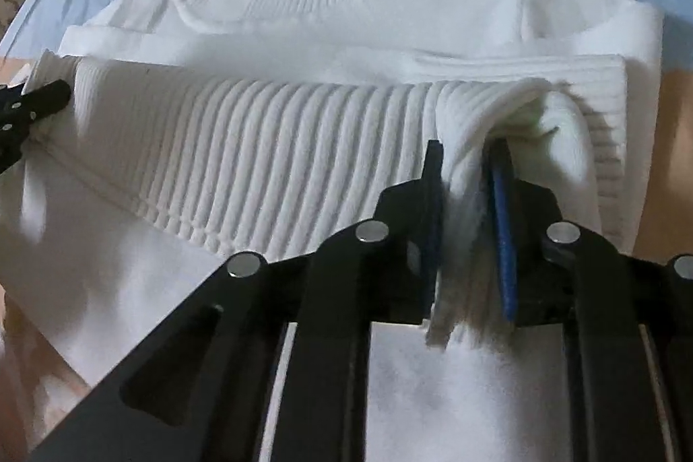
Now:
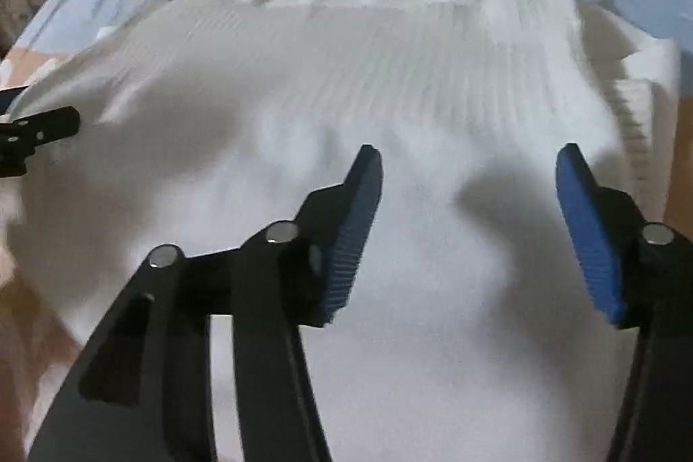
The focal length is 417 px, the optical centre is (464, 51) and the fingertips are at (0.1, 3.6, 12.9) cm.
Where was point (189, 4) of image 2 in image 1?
out of view
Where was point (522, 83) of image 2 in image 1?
[470, 65]
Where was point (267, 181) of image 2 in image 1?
[221, 180]
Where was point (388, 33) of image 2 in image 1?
[333, 12]
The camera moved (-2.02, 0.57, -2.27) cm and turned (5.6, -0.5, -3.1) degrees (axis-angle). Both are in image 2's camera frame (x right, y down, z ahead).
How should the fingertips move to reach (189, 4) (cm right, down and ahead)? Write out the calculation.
Same point in image 1: out of view, so can't triangulate
Estimated depth ≈ 27.0 cm
Right of the camera ≈ -21.3 cm
Down from the camera ≈ -3.6 cm
Offset = (right, down, depth) - fingertips = (-21.3, -3.6, 27.0) - (0.1, 3.6, 12.9) = (-21.4, -7.2, 14.1) cm
Between the fingers? no
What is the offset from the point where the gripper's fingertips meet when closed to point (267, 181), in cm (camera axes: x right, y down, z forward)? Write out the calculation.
Same point in image 1: (221, 180)
Lens distortion: too large to triangulate
Estimated depth ≈ 16.1 cm
Right of the camera ≈ -8.6 cm
Down from the camera ≈ 5.7 cm
Offset = (right, down, depth) - fingertips = (-8.6, 5.7, 16.1) - (0.1, 3.6, 12.9) = (-8.7, 2.1, 3.2) cm
Between the fingers? no
